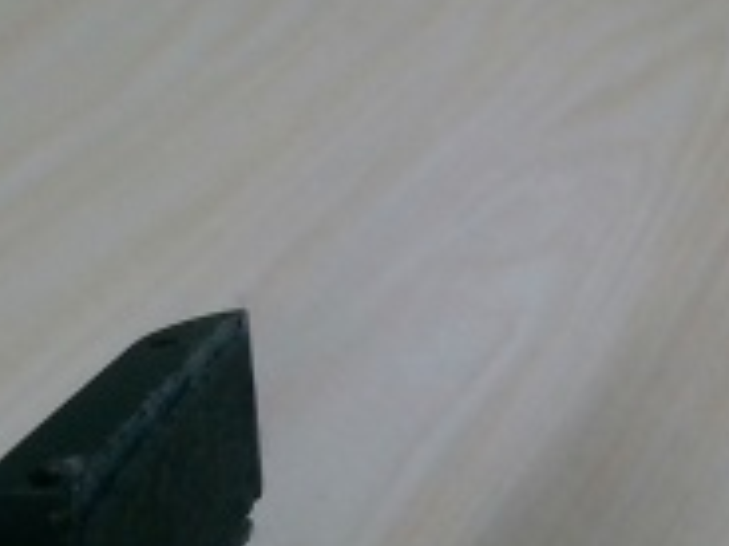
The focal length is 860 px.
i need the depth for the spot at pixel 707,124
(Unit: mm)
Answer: The spot at pixel 707,124 is at a depth of 240 millimetres.
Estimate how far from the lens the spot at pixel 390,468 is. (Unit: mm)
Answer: In this image, the depth of the spot at pixel 390,468 is roughly 193 millimetres.
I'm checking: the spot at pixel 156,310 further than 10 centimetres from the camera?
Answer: Yes.
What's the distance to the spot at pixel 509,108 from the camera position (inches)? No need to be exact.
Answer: Measured from the camera, the spot at pixel 509,108 is 10 inches away.
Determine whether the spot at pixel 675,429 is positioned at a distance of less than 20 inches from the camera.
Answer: Yes.
